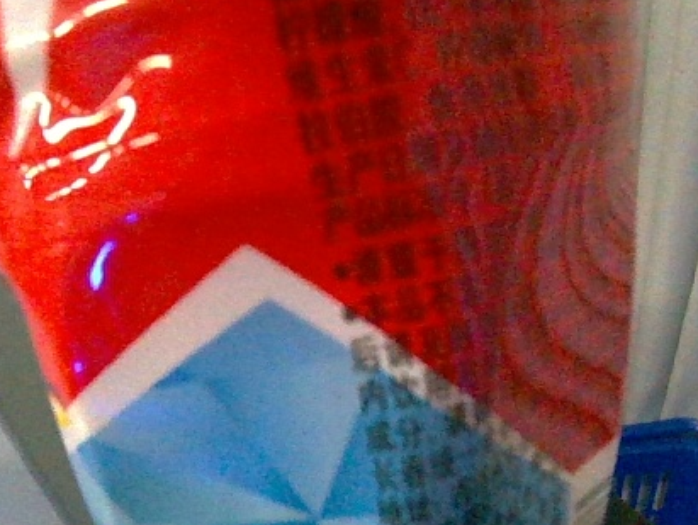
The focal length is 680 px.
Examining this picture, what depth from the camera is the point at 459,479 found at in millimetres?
60

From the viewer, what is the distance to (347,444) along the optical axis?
0.057 meters

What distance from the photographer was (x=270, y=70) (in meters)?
0.054

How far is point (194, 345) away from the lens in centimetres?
5.6

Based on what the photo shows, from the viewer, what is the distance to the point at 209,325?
0.183 ft

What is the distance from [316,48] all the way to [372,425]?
31mm

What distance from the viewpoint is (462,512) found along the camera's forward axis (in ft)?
0.200

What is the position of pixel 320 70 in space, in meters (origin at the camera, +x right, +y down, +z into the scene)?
(-0.002, -0.015, 0.055)

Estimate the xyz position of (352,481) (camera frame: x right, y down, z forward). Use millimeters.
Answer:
(0, 19, 58)

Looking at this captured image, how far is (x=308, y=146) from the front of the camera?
0.180 feet

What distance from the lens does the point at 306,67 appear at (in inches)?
2.15

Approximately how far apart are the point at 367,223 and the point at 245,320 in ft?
0.042

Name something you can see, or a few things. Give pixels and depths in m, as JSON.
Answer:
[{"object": "drink bottle", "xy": [308, 291], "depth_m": 0.056}]

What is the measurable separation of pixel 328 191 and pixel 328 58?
0.010m

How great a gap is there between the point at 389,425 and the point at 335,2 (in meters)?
0.035
